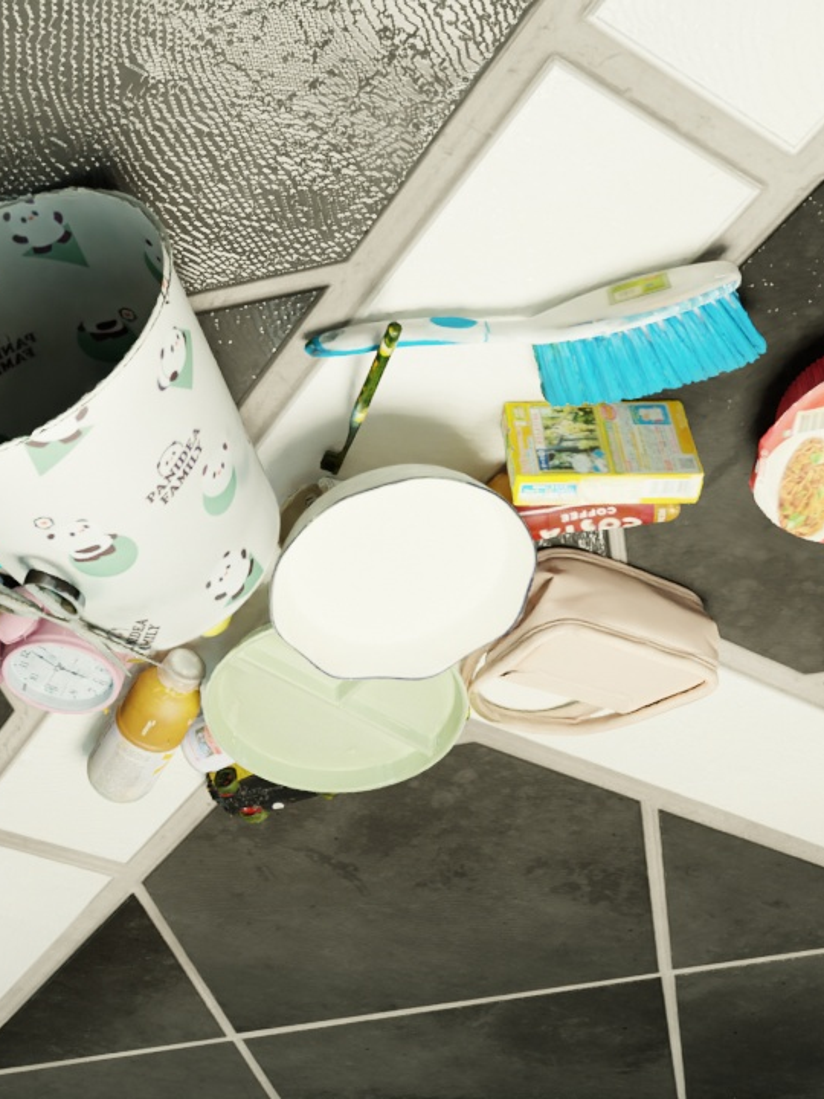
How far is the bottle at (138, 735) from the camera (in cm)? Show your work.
Edges: (193, 649), (107, 800)
Actual size across the line of sight ≈ 15.9 cm
Size in pixels = √((193 - 107)² + (800 - 649)²) = 174 px
Focal length ≈ 1400 px
Depth = focal length · actual size / size in pixels = 1400 · 15.9 / 174 = 127.9 cm
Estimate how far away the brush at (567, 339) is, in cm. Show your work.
Edges: (305, 351), (742, 276)
Actual size across the line of sight ≈ 31.8 cm
Size in pixels = √((742 - 305)² + (351 - 276)²) = 443 px
Depth = focal length · actual size / size in pixels = 1400 · 31.8 / 443 = 100.5 cm
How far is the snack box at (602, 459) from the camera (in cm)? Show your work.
Edges: (505, 461), (699, 457)
Actual size across the line of sight ≈ 14.6 cm
Size in pixels = √((699 - 505)² + (461 - 457)²) = 194 px
Depth = focal length · actual size / size in pixels = 1400 · 14.6 / 194 = 105.4 cm
